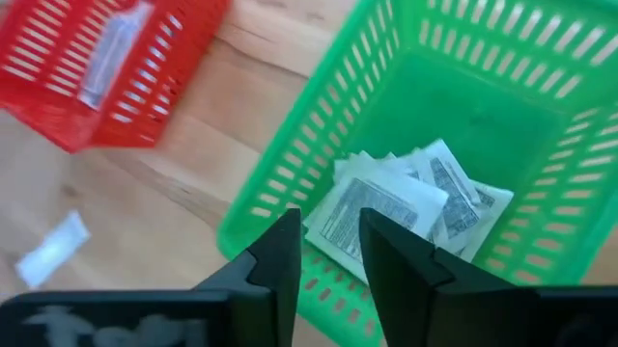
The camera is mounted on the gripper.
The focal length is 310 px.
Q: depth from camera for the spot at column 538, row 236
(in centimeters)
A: 11.8
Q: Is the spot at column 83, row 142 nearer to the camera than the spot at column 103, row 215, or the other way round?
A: spot at column 83, row 142
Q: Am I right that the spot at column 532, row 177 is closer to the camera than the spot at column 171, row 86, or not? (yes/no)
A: yes
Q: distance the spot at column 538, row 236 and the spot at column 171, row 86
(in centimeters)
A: 20.9
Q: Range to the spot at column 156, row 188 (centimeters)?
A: 21.0
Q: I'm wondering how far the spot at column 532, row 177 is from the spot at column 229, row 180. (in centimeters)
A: 16.2
